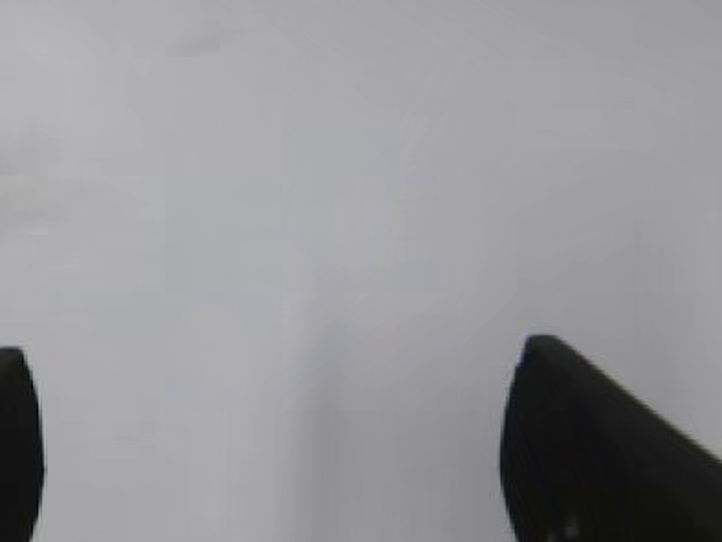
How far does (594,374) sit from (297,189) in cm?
18.6

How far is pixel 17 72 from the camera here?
0.27 meters

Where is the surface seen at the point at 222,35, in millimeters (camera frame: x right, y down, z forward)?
(-44, -75, 280)

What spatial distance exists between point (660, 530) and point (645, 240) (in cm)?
22.6

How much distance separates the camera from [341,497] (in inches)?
11.50

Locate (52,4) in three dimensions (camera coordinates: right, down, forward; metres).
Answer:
(-0.097, -0.084, 0.274)

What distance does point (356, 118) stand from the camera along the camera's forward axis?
0.937 feet

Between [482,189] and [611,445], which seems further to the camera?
[482,189]

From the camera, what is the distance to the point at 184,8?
278mm

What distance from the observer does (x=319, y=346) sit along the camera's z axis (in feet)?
0.95

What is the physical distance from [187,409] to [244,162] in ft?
0.27

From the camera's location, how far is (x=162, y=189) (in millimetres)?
281

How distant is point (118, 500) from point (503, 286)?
5.53 inches

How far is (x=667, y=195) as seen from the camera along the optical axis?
29.7 centimetres

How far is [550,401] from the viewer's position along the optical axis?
0.11m

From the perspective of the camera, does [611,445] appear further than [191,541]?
No

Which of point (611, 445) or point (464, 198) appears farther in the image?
point (464, 198)

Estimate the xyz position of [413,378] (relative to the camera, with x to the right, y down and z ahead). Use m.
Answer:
(0.017, 0.034, 0.292)

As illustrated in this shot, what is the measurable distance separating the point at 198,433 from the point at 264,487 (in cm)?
2.7

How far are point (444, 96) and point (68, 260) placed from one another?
5.15 inches

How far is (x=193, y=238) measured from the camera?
0.28 m
